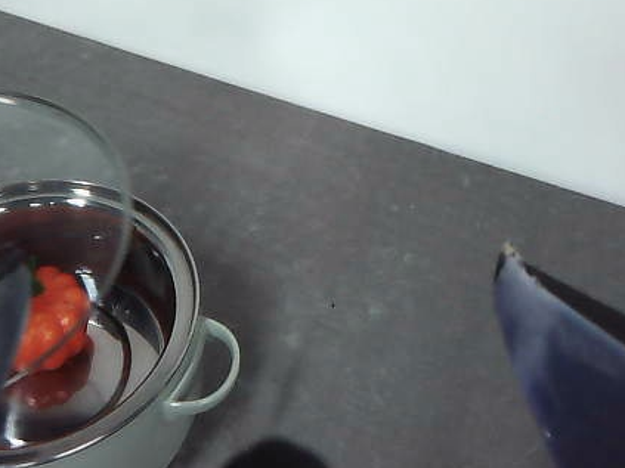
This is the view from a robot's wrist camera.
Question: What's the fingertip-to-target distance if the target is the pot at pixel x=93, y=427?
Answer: 0.331 meters.

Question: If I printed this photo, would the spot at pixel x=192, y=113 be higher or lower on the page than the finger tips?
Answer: Higher.

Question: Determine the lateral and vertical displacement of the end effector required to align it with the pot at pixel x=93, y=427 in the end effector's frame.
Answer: Left by 0.104 meters / down by 0.239 meters.

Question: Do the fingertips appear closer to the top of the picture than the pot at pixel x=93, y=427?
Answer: Yes.

